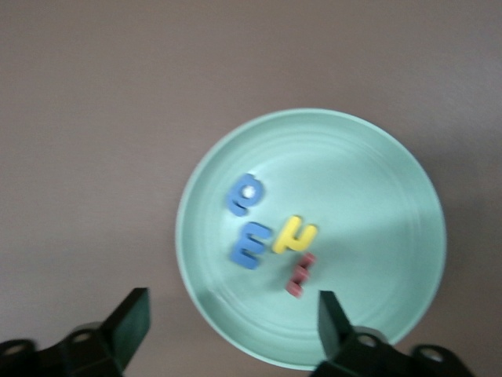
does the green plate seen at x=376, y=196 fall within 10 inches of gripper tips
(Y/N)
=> Y
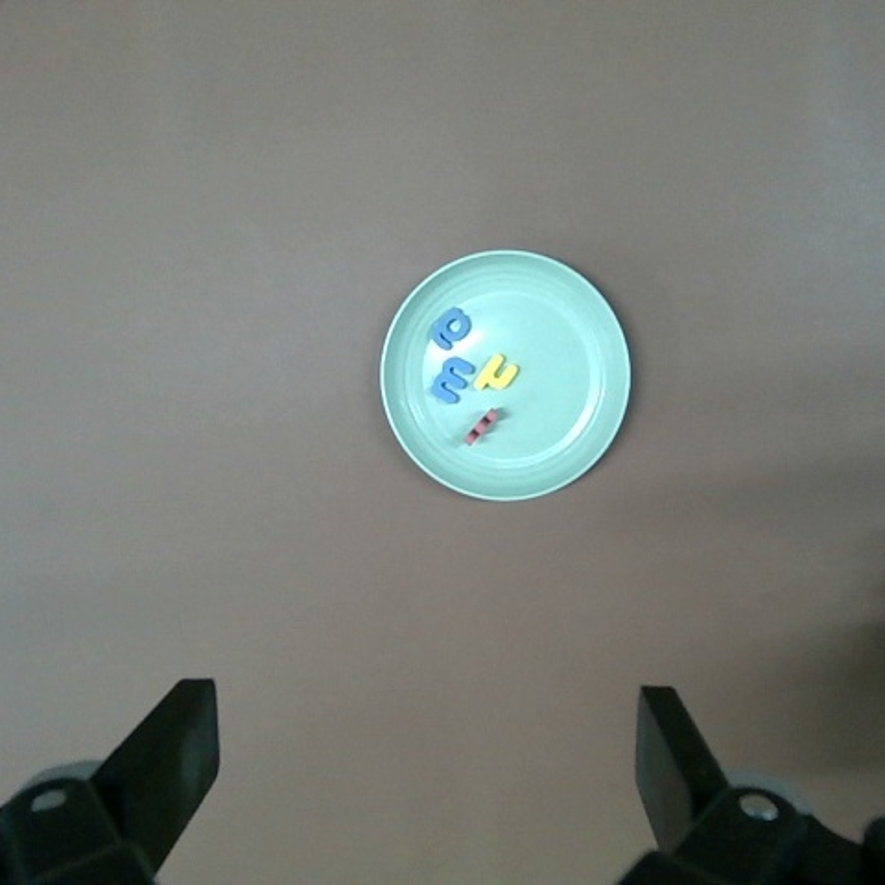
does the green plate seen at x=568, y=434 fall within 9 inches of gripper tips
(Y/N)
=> N
